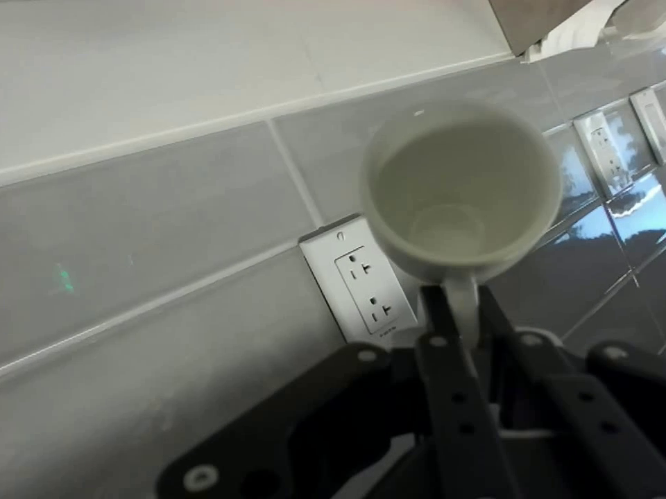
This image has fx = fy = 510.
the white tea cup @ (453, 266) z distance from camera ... 15.2 cm.
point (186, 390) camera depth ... 36.1 cm.
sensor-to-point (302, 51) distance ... 45.1 cm.
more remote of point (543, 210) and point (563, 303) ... Point (563, 303).
